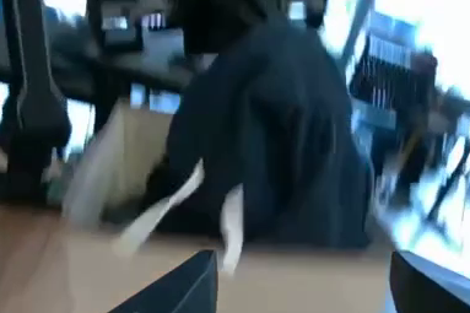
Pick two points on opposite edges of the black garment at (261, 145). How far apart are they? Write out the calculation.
True span ≈ 16.6 cm
Endpoints: (254, 239), (271, 21)
Span in pixels = sqrt((271 - 254)^2 + (239 - 21)^2) = 219 px
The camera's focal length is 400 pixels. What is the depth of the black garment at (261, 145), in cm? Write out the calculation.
Distance from the camera = focal length * true span / span in pixels = 400 * 16.6 / 219 = 30.3 cm
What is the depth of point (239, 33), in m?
0.272
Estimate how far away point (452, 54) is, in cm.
340.7
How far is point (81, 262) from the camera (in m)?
0.314
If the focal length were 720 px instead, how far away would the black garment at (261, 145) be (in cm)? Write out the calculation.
Distance from the camera = focal length * true span / span in pixels = 720 * 16.6 / 219 = 54.6 cm
